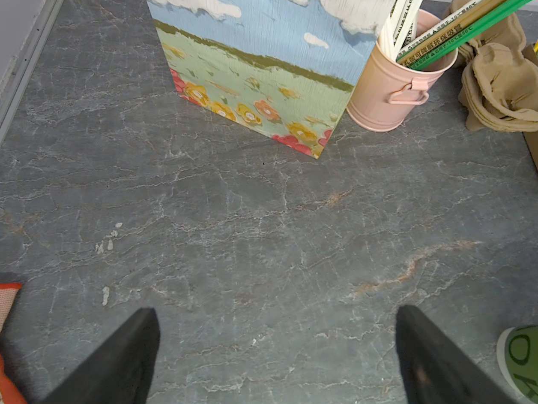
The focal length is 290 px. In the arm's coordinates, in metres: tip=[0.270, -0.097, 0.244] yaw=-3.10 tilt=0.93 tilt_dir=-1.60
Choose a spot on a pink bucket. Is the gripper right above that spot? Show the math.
Pink bucket: pixel (388, 94)
Going straight down, the gripper lands at: (248, 320)
Gap right in the image ≈ 0.157 m
Gap up in the image ≈ 0.219 m
Image right, in the arm's axes = (cos(yaw), sin(yaw)) = (cos(-3.10), sin(-3.10)) = (-0.999, -0.042)
Image up, in the arm's axes = (-sin(yaw), cos(yaw)) = (0.042, -0.999)
Move = gap right × image right + gap up × image up = 0.157 × (-0.999, -0.042) + 0.219 × (0.042, -0.999) = (-0.148, -0.225) m
New position = tip + move = (0.270, -0.097) + (-0.148, -0.225) = (0.122, -0.322) m
Distance to move = √((-0.148)² + (-0.225)²) = 0.269 m
Lined up (within 0.02 m)? 0.269 ≥ 0.02, so no
